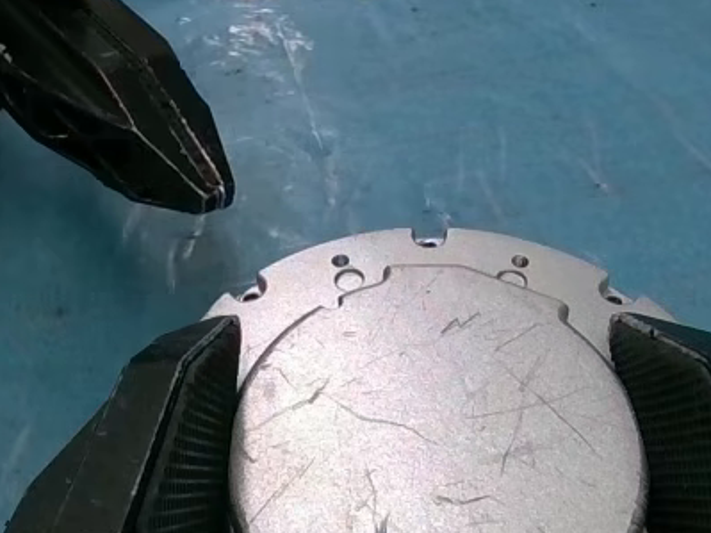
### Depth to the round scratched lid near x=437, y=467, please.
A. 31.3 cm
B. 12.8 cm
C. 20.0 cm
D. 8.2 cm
D

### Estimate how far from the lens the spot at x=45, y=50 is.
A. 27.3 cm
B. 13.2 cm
B

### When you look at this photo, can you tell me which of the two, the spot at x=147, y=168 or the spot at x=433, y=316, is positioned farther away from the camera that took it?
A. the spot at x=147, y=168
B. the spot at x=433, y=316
A

